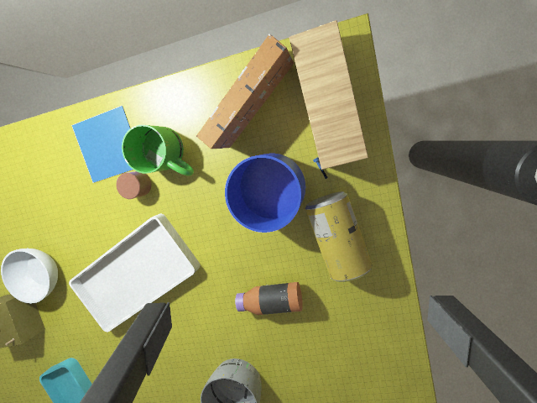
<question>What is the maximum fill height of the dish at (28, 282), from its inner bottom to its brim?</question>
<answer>1.5 inches</answer>
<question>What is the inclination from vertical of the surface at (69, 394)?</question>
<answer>90 deg</answer>
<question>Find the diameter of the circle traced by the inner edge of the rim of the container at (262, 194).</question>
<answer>4.0 inches</answer>
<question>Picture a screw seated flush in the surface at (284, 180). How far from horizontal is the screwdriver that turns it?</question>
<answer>90 deg</answer>
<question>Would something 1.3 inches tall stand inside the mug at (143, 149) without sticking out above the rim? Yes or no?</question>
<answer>Yes</answer>
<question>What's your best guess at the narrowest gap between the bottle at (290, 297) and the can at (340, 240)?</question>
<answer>2.2 inches</answer>
